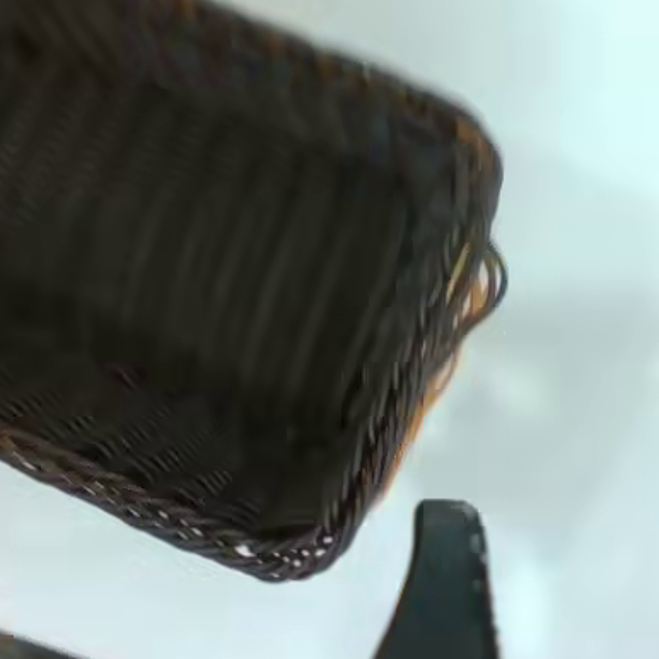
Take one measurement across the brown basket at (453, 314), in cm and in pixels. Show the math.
Physical size ≈ 20.8 cm
Edges: (16, 467), (225, 6)
Apparent size = √((225 − 16)² + (467 − 6)²) = 506 px
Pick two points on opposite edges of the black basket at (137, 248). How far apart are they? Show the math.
Physical size ≈ 20.7 cm
Edges: (17, 466), (224, 7)
Apparent size = √((224 − 17)² + (466 − 7)²) = 504 px
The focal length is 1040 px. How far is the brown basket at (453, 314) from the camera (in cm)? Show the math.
Depth = focal length × physical size / apparent size = 1040 × 20.8 / 506 = 42.8 cm
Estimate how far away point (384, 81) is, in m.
0.414
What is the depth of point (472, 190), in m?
0.405
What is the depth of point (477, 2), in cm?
52.8
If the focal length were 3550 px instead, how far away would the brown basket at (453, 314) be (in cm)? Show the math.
Depth = focal length × physical size / apparent size = 3550 × 20.8 / 506 = 145.9 cm
